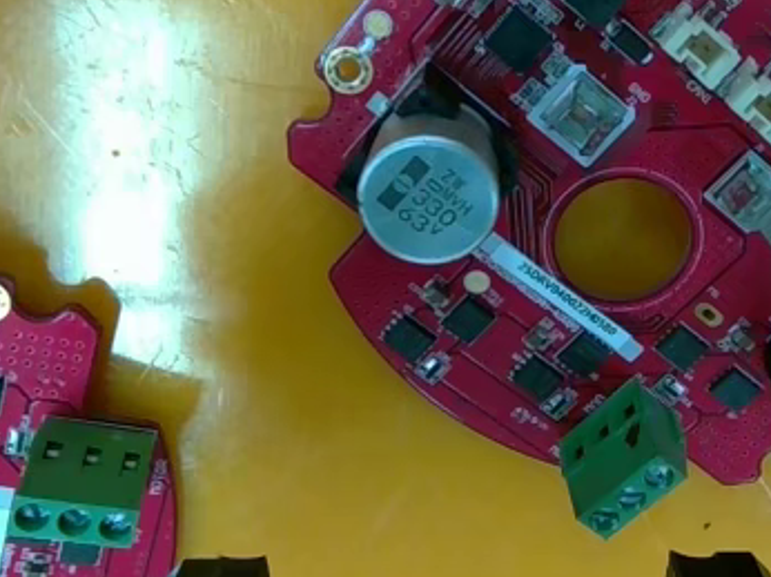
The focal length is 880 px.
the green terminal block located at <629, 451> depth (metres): 0.117
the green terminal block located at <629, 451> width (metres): 0.018
